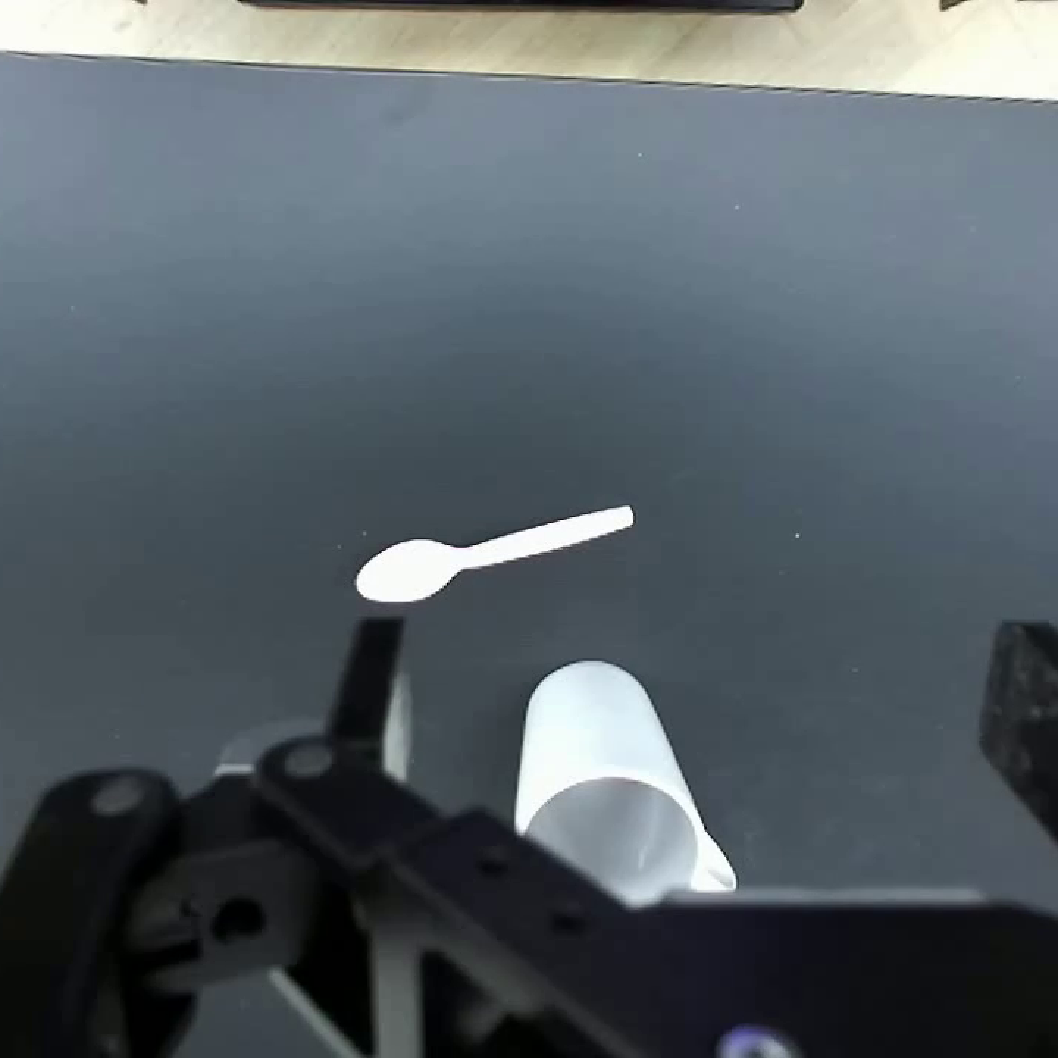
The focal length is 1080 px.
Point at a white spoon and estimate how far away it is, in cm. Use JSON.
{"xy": [415, 567], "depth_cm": 56.3}
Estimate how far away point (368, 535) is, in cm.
56.4
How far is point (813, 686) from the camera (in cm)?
58.9
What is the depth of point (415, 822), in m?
0.101
